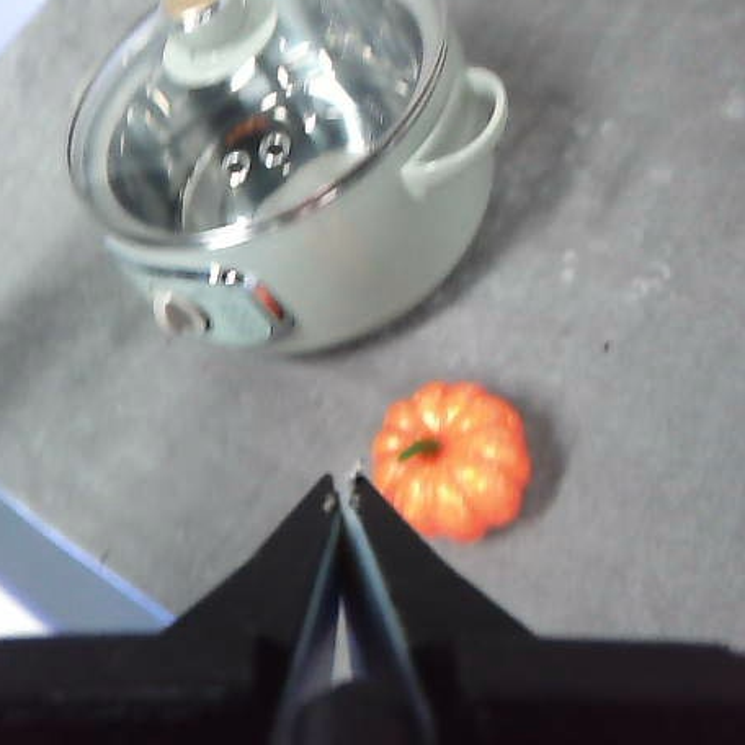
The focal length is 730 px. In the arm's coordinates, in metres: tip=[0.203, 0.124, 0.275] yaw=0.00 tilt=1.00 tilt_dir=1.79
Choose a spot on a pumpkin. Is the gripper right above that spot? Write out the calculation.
Pumpkin: pixel (453, 458)
Going straight down, the gripper lands at: (512, 712)
Offset right in the picture ≈ -0.009 m
Offset up in the picture ≈ 0.105 m
Picture right, in the arm's axes = (cos(yaw), sin(yaw)) = (cos(0.00), sin(0.00)) = (1.000, 0.000)
Picture up, in the arm's axes = (-sin(yaw), cos(yaw)) = (0.000, 1.000)
Move = offset right * picture right + offset up * picture up = -0.009 * (1.000, 0.000) + 0.105 * (0.000, 1.000) = (-0.009, 0.105) m
Goal = tip + move = (0.203, 0.124) + (-0.009, 0.105) = (0.194, 0.229) m
Length of the move = sqrt((-0.009)^2 + 0.105^2) = 0.105 m
Lined up (within 0.02 m)? 0.105 >= 0.02, so no
